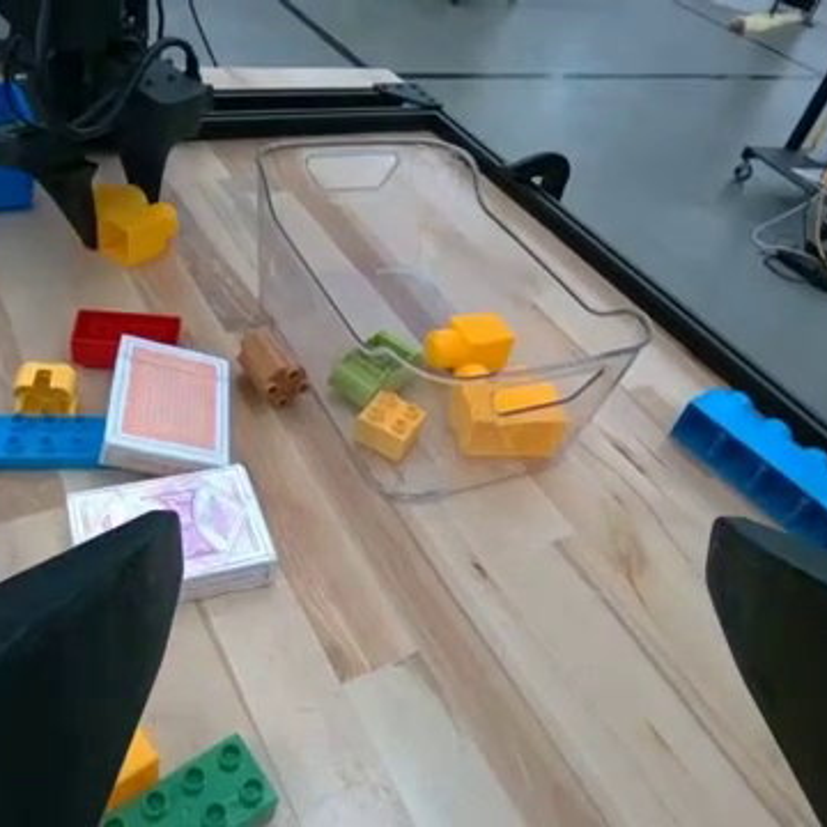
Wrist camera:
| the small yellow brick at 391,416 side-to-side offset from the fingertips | left by 5 mm |
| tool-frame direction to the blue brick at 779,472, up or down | down |
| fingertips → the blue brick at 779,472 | 448 mm |
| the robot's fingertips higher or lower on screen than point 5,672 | higher |
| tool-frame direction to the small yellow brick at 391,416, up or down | down |
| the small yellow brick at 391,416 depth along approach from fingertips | 287 mm |
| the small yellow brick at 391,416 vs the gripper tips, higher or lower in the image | higher |
